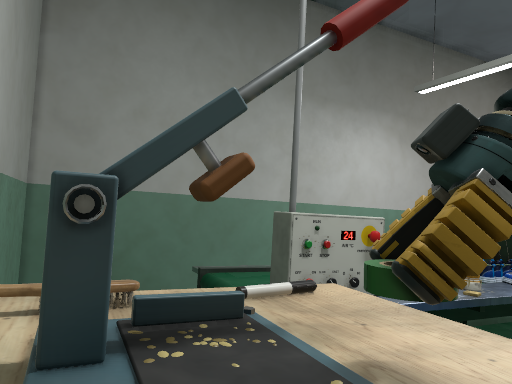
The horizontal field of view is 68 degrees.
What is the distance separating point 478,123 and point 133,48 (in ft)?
8.200

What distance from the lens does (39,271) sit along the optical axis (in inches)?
85.17

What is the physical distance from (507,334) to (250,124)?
3.119 metres

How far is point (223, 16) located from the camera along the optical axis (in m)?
2.687

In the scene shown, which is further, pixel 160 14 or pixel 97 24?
pixel 160 14

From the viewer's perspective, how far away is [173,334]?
0.301m

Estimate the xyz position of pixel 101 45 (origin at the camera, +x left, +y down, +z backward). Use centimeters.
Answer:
(94.3, -89.5, -233.2)

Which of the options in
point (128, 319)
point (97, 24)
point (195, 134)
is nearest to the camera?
point (195, 134)

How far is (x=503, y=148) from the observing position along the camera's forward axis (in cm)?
24.1

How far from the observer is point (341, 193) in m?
3.108

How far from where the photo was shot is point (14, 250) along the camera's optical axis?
1864mm

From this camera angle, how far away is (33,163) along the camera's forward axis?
85.13 inches

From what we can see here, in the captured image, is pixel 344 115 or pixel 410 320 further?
pixel 344 115

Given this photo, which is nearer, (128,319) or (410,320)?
(128,319)

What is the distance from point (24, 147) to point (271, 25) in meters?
1.883

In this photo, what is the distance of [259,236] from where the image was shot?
277.4 centimetres

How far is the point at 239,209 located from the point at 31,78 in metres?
1.462

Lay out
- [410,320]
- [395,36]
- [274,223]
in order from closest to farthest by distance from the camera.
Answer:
1. [410,320]
2. [274,223]
3. [395,36]

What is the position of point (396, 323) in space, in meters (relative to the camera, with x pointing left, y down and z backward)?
(-0.158, 0.148, -0.428)

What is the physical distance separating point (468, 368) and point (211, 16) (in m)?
2.748

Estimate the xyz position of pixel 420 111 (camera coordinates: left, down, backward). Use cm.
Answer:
(-151.8, -74.3, -352.4)

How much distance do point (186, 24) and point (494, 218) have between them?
8.782 feet

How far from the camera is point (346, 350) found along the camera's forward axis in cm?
33.3
